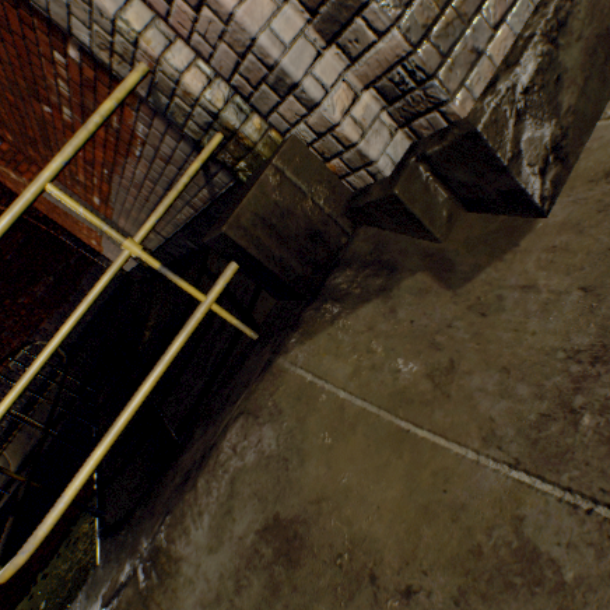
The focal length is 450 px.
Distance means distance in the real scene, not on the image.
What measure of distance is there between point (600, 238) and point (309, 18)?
114 centimetres

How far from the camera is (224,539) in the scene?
1.43 m

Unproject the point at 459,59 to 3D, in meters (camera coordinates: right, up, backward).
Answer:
(0.50, 0.78, -1.45)

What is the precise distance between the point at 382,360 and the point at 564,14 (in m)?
1.29

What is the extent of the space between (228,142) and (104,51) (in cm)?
61

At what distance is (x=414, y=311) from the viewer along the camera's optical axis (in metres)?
1.55

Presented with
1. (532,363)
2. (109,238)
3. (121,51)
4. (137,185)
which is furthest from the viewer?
(109,238)

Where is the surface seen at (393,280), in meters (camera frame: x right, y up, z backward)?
(0.34, 0.09, -1.67)

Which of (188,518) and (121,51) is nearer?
(188,518)

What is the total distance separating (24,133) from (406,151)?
465 centimetres

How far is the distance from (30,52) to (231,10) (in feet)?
7.12

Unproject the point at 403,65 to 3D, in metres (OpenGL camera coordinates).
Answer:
(0.31, 0.75, -1.44)

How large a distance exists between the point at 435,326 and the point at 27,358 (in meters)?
10.8

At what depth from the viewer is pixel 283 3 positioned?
150 cm

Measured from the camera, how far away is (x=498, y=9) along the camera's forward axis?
1.52 meters

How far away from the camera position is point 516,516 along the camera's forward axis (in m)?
0.98

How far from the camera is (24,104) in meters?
3.90

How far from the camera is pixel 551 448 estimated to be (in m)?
1.02

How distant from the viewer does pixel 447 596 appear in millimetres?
981

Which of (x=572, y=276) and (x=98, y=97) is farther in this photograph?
(x=98, y=97)

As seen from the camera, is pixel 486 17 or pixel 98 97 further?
pixel 98 97

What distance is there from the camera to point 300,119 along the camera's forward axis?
1.71 metres

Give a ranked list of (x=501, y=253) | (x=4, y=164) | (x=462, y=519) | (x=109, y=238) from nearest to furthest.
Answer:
(x=462, y=519)
(x=501, y=253)
(x=4, y=164)
(x=109, y=238)
